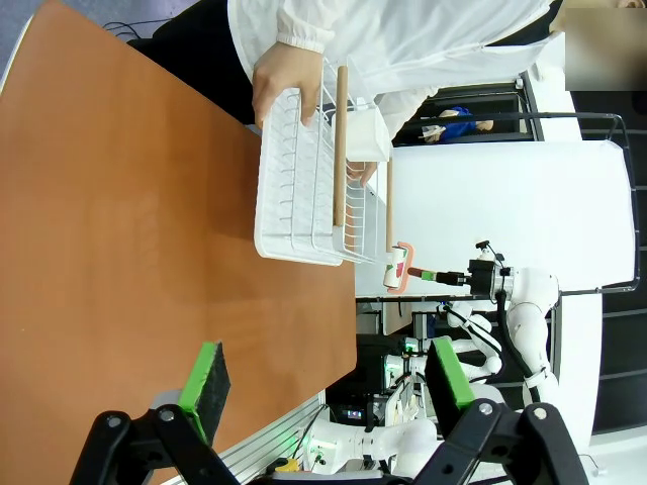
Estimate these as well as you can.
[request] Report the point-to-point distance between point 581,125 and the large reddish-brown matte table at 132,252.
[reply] Roughly 345.7 cm.
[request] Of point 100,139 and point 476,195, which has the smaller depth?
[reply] Point 100,139.
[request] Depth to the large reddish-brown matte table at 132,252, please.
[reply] Roughly 41.0 cm.
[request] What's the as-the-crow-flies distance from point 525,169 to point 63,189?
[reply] Roughly 219.9 cm.
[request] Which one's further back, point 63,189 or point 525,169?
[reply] Point 525,169.
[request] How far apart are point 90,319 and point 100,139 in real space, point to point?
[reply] Roughly 21.0 cm.
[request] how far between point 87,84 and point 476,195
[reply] Roughly 201.5 cm.
